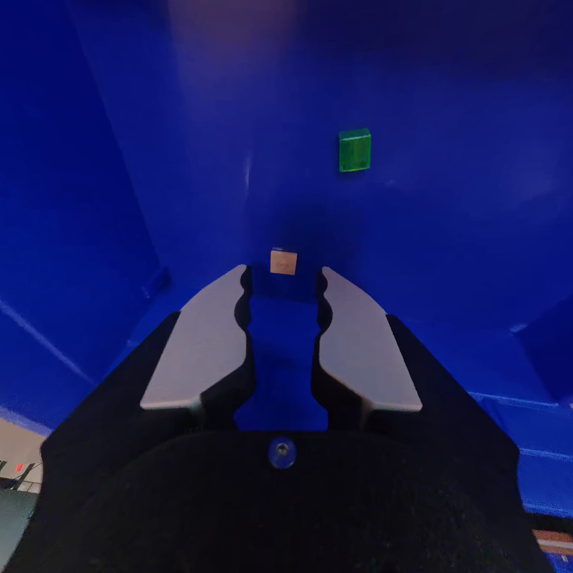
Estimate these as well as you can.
nearer item, the green brick at (354, 150) vs the blue bin at (155, 186) ... the green brick
the spot at (1, 489) camera depth ... 334.3 centimeters
the spot at (233, 243)/the spot at (72, 144) closer to camera ... the spot at (72, 144)
camera range to the spot at (426, 289) ... 15.7 centimeters
the spot at (164, 129) camera depth ... 10.7 centimeters
the spot at (334, 178) observed depth ... 11.4 centimeters
the spot at (61, 356) camera distance ... 10.8 centimeters
distance the spot at (426, 289) to the spot at (1, 489) ... 588.1 centimeters
